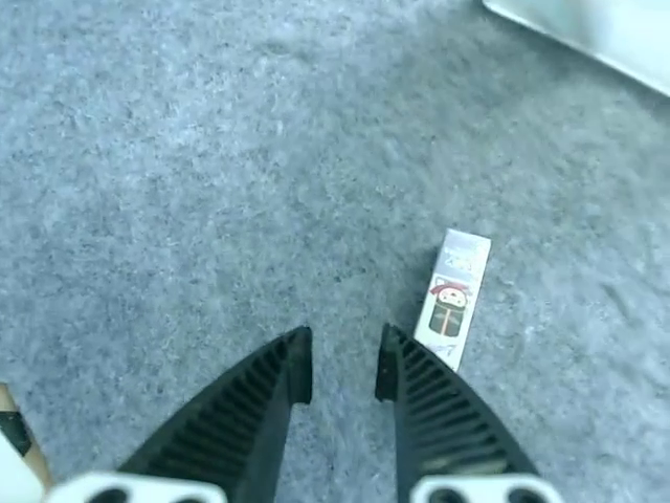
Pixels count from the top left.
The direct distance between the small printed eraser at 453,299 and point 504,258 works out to 3.4 cm.
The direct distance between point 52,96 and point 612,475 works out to 26.1 cm.
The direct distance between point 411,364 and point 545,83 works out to 15.1 cm.
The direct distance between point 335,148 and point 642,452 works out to 15.1 cm.
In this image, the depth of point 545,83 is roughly 20.3 cm.
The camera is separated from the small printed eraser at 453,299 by 15.3 cm.
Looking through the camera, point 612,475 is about 14.7 cm away.
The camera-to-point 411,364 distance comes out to 11.2 cm.
